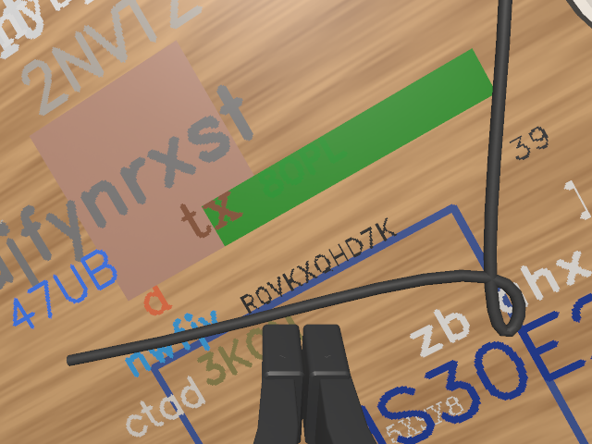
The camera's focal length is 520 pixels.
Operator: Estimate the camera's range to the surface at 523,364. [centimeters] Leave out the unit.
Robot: 21.6
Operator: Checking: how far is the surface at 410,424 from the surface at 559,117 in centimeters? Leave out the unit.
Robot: 13.6
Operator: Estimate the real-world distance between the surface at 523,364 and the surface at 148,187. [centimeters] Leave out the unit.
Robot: 17.0
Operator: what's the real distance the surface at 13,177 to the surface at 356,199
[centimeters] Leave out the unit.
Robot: 14.7
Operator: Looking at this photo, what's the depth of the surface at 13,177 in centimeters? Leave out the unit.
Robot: 21.6
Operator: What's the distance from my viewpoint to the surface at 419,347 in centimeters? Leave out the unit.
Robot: 21.7
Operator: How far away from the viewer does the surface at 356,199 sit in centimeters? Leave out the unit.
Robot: 21.1
